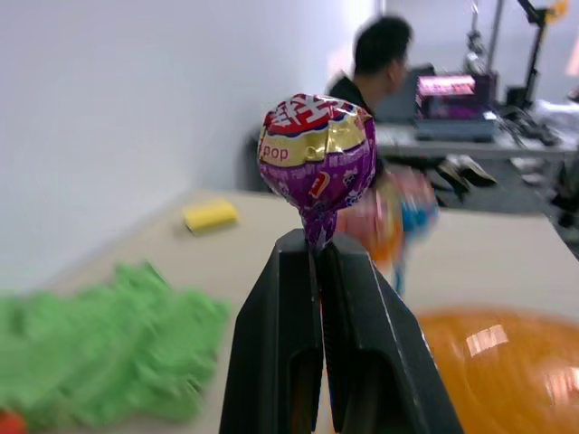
Is the surface at <341, 197> more distant from the camera than 0.04 metres?
A. Yes
B. No
-> A
Work out whether the surface at <314, 390> or the surface at <11, 337> is the more distant one.
A. the surface at <11, 337>
B. the surface at <314, 390>
-> A
In the actual world, the surface at <61, 299> is how far from the surface at <152, 272>?
A. 0.088 metres
B. 0.127 metres
C. 0.184 metres
-> B
Determine the distance from the surface at <341, 197> to the surface at <338, 137>.
-> 0.014 metres
Depth estimate for the surface at <152, 272>, please.
A. 2.264 metres
B. 0.556 metres
C. 1.122 metres
-> B
The surface at <314, 390> is how far from the surface at <280, 151>?
A. 0.347 metres
B. 0.182 metres
C. 0.096 metres
D. 0.050 metres
-> D
Give the depth of the surface at <338, 137> relative to the camera.
A. 0.161 metres
B. 0.081 metres
C. 0.057 metres
D. 0.114 metres
-> B
The surface at <61, 299> is how far from the camera?
A. 0.253 metres
B. 0.128 metres
C. 0.501 metres
D. 0.990 metres
-> C
